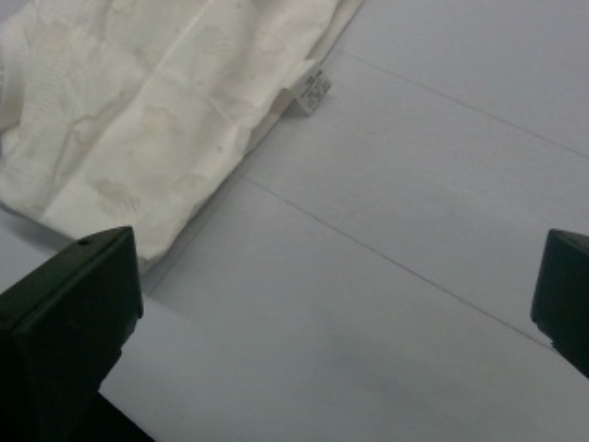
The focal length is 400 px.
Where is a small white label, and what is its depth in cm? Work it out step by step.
Location: (310, 87)
Endpoints: (298, 103), (321, 68)
Size in pixels = √((321 − 298)² + (103 − 68)²) = 42 px
Actual size ≈ 2.0 cm
Depth = focal length × actual size / size in pixels = 400 × 2.0 / 42 = 19.0 cm
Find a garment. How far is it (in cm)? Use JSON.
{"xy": [124, 87], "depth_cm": 18.0}
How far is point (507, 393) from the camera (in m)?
0.148
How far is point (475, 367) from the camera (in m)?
0.152
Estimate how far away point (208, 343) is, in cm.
16.1
